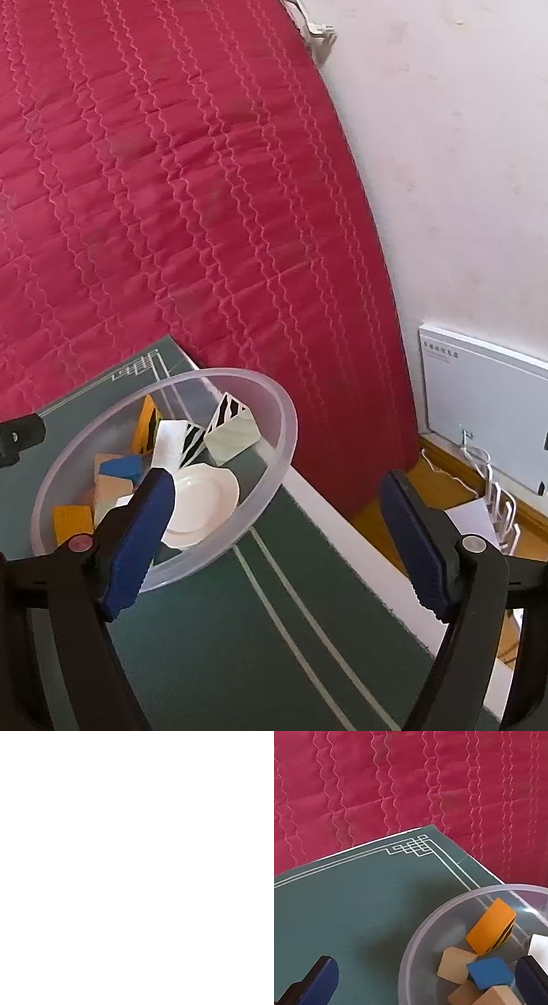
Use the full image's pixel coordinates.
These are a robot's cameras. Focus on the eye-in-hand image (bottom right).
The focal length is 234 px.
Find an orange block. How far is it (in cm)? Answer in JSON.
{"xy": [489, 927], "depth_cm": 23.0}
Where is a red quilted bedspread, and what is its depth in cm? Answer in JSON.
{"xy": [313, 758], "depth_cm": 31.9}
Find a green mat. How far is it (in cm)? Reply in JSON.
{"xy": [275, 940], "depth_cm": 26.4}
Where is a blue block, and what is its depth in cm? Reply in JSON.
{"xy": [491, 972], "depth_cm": 19.3}
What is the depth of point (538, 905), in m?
0.258
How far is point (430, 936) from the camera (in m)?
0.222
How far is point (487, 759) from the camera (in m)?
0.455
